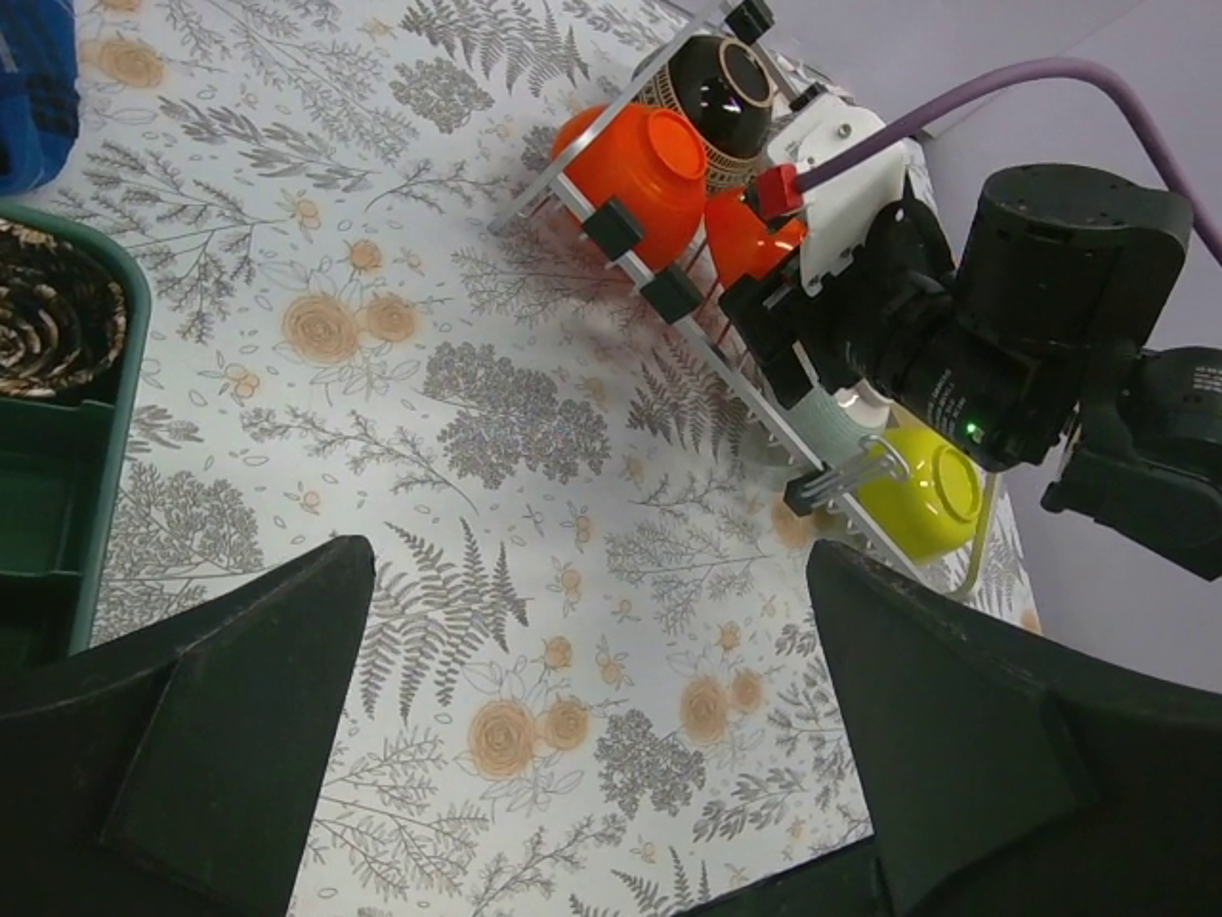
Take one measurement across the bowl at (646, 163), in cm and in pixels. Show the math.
True span ≈ 8.3 cm
Edges: (608, 127), (698, 228)
Span in pixels = √((698 - 608)² + (228 - 127)²) = 135 px
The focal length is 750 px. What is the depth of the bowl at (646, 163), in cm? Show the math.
Distance = focal length · true span / span in pixels = 750 · 8.3 / 135 = 46.1 cm
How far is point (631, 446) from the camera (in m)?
0.502
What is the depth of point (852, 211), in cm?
33.1
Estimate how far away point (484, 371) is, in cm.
44.9
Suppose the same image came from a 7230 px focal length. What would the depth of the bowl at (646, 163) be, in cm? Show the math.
Distance = focal length · true span / span in pixels = 7230 · 8.3 / 135 = 444.5 cm
